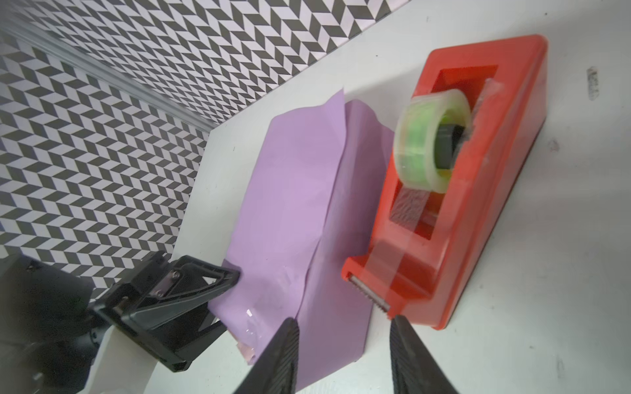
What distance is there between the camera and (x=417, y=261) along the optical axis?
0.396ft

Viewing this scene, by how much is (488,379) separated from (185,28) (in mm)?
586

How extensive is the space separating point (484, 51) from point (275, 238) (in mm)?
167

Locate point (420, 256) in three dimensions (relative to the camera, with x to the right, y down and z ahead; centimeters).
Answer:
(5.4, 3.1, 12.0)

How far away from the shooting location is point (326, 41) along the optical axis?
13.85 inches

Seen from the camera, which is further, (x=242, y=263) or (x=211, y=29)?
(x=211, y=29)

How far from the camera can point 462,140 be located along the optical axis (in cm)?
10.7

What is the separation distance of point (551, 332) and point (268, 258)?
6.85 inches

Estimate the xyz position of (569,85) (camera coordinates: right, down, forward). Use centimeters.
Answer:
(15.6, -6.5, 13.8)

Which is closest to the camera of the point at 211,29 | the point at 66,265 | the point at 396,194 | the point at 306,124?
the point at 396,194

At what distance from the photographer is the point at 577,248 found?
118 millimetres

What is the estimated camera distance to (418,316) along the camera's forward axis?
11.5cm

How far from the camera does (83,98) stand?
559mm

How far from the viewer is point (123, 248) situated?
62.9cm

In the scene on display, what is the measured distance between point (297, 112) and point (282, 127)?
2.4 centimetres

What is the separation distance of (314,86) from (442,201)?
293mm

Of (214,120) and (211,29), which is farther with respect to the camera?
(214,120)

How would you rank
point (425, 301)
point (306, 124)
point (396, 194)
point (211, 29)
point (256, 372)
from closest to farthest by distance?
point (256, 372), point (425, 301), point (396, 194), point (306, 124), point (211, 29)

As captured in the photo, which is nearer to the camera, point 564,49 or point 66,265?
point 564,49

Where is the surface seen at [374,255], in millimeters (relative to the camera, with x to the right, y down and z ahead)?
(32, 33, 131)

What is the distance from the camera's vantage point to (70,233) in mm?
555

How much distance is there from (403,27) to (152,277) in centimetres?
35.7

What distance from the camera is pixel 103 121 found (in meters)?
0.585
